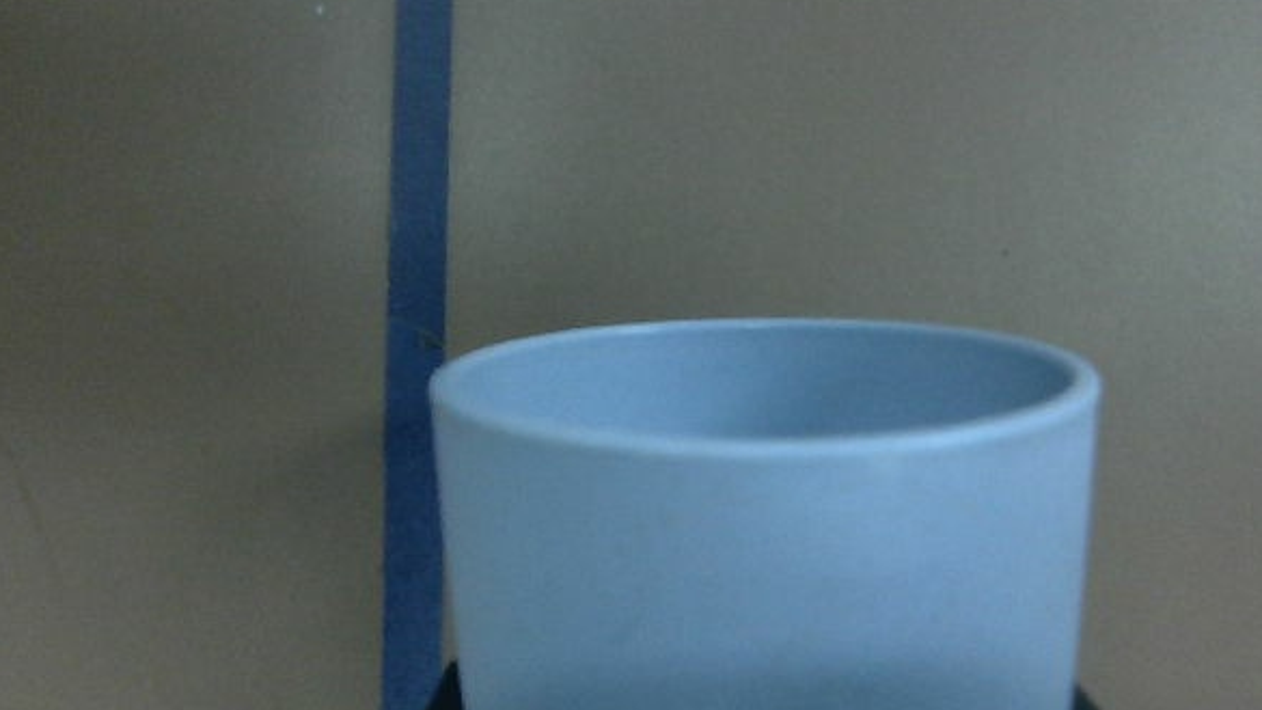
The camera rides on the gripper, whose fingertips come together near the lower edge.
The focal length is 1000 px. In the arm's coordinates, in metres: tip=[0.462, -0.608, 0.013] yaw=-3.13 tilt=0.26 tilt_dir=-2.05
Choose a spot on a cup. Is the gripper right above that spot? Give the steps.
Cup: pixel (764, 557)
Spot straight below the gripper: (745, 694)
Offset right in the picture ≈ -0.010 m
Offset up in the picture ≈ 0.027 m
Picture right, in the arm's axes = (cos(yaw), sin(yaw)) = (cos(-3.13), sin(-3.13)) = (-1.000, -0.012)
Picture up, in the arm's axes = (-sin(yaw), cos(yaw)) = (0.012, -1.000)
Move = offset right × picture right + offset up × picture up = -0.010 × (-1.000, -0.012) + 0.027 × (0.012, -1.000) = (0.010, -0.027) m
New position = tip + move = (0.462, -0.608) + (0.010, -0.027) = (0.472, -0.635) m
Length of the move = √(0.010² + (-0.027)²) = 0.029 m
Lined up (within 0.02 m)? 0.029 ≥ 0.02, so no
